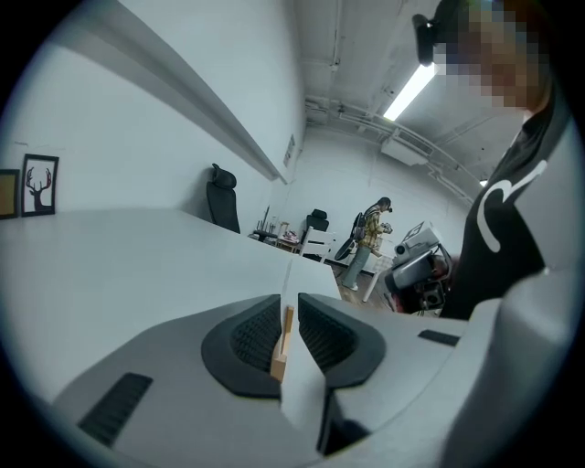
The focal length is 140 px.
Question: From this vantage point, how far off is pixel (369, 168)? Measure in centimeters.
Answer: Pixel (369, 168) is at a depth of 231.5cm.

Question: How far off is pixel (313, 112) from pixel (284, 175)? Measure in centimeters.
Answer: Measured in 3D, the distance from pixel (284, 175) to pixel (313, 112) is 137.0cm.

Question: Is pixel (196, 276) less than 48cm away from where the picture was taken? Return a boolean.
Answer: true

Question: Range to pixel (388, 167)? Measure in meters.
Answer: From the lens, pixel (388, 167) is about 2.255m away.

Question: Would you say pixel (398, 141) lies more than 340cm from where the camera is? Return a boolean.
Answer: false

